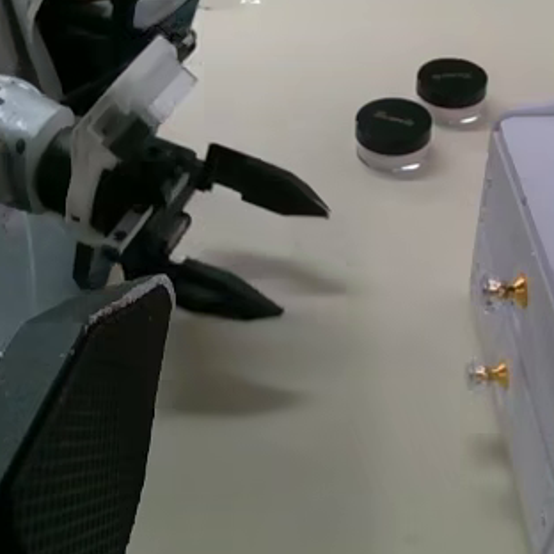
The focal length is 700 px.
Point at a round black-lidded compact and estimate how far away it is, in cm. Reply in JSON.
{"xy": [391, 126], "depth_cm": 47.4}
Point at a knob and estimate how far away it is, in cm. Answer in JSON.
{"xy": [514, 292], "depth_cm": 27.4}
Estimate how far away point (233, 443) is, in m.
0.329
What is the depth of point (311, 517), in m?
0.305
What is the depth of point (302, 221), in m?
0.439
